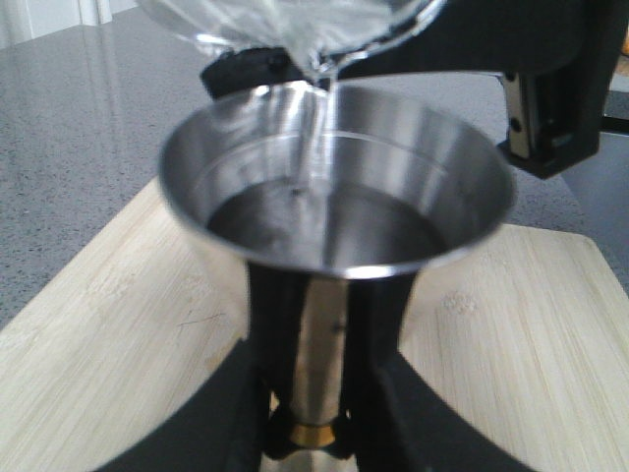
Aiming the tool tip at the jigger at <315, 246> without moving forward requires 0.0in to the right and 1.4in up.
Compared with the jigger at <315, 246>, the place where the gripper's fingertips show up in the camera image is lower.
